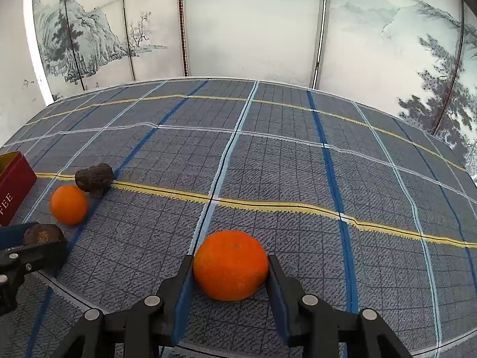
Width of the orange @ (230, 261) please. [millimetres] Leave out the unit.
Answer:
38
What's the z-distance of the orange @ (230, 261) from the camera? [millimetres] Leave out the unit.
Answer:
96
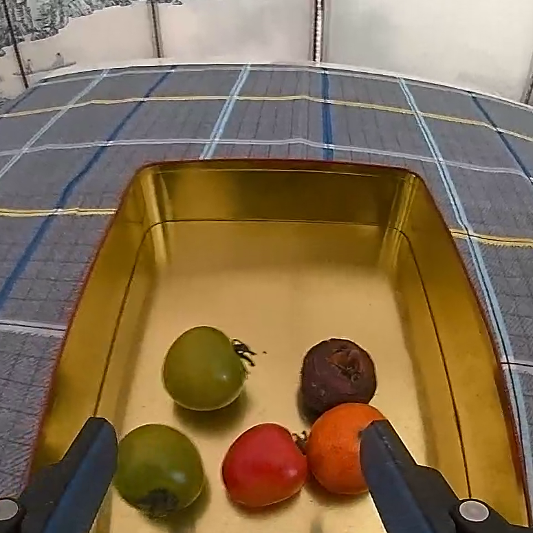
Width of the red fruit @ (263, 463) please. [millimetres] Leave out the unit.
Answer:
32
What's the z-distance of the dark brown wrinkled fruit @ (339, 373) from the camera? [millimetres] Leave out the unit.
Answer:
179
